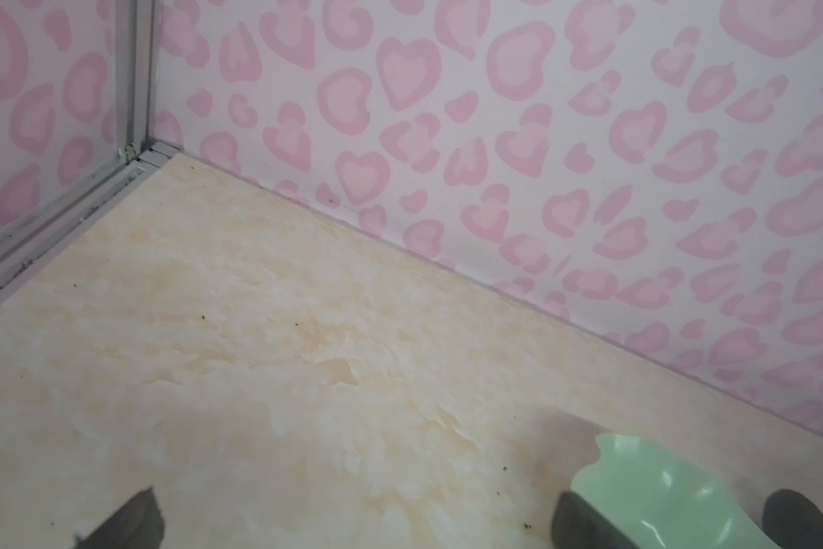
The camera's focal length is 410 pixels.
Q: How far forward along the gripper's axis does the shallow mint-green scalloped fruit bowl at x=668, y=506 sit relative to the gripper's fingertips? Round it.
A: About 7in, forward only.
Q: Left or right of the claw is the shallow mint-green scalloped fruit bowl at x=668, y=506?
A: Right, that's it.
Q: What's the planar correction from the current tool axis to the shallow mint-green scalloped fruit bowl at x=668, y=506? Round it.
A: The gripper should go 11in right and 10in down.
